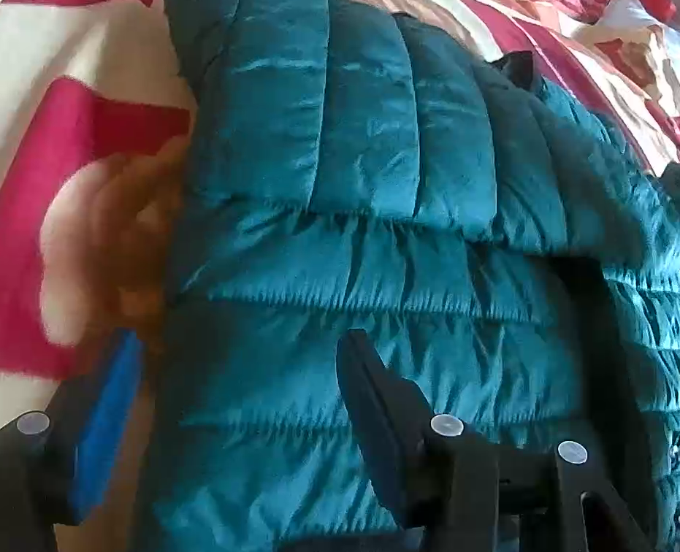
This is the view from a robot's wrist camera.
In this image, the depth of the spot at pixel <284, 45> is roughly 19.1 centimetres.
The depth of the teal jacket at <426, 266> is 19.5 centimetres.
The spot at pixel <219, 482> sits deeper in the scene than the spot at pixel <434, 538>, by 6.5 centimetres.
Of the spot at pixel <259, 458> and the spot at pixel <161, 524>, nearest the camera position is the spot at pixel <161, 524>.
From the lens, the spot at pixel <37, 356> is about 13.8 centimetres away.
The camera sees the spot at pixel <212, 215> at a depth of 16.8 centimetres.
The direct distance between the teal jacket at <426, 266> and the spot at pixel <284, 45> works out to 12.1 centimetres.
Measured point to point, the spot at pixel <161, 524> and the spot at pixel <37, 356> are 8.0 centimetres apart.
